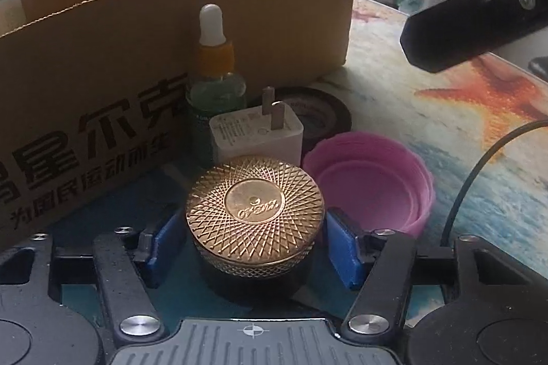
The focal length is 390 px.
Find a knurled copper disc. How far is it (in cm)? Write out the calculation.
Location: (254, 212)
Endpoints: (187, 199), (316, 233)
Span in the image = √((316 − 187)² + (233 − 199)²) = 133 px
Actual span ≈ 4.6 cm
Distance from the camera = focal length × actual span ÷ span in the image = 390 × 4.6 ÷ 133 = 13.5 cm
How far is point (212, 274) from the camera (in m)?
0.131
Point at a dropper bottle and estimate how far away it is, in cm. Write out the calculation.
Location: (215, 89)
Endpoints: (189, 84), (245, 86)
Span in the image = √((245 − 189)² + (86 − 84)²) = 56 px
Actual span ≈ 2.8 cm
Distance from the camera = focal length × actual span ÷ span in the image = 390 × 2.8 ÷ 56 = 19.5 cm
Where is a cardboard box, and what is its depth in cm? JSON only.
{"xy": [11, 131], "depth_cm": 14.0}
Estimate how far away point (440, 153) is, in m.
0.223
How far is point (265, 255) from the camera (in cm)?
11.9
